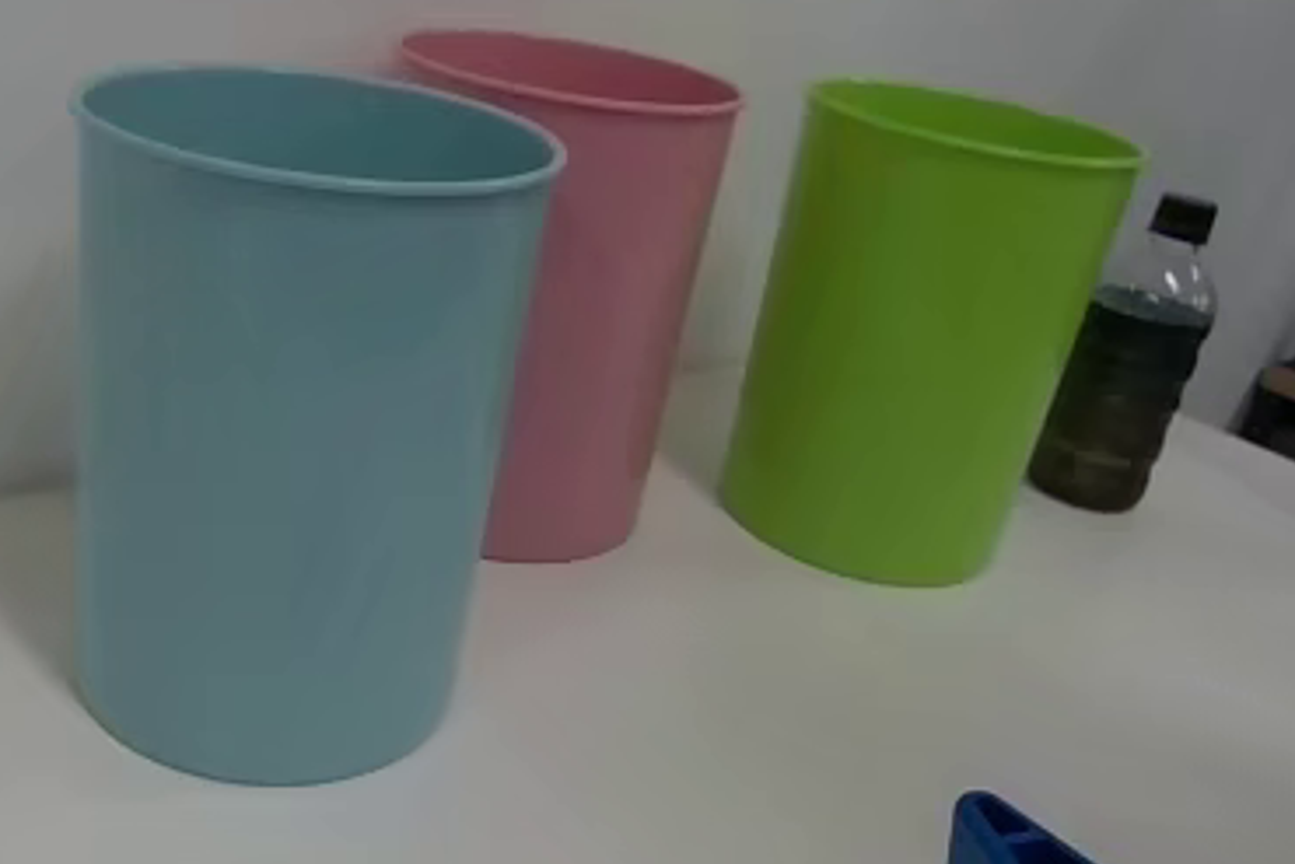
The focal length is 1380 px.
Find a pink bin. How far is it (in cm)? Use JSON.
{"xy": [624, 236], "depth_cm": 54.4}
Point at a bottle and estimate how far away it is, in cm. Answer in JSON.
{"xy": [1139, 348], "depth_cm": 77.0}
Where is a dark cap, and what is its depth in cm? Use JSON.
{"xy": [1195, 222], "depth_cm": 79.9}
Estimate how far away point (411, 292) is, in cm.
38.9
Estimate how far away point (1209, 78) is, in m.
1.013
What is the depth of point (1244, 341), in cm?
126.9
